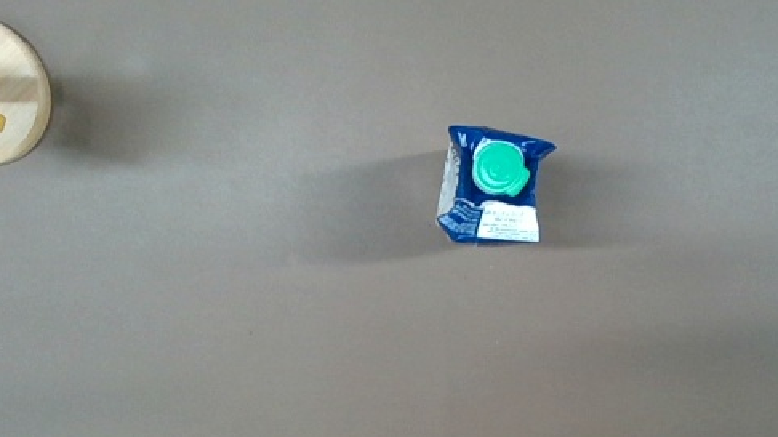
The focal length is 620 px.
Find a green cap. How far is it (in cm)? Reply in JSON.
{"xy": [498, 167], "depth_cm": 38.0}
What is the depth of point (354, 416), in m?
0.621
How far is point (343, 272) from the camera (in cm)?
59.6
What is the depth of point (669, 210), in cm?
58.4
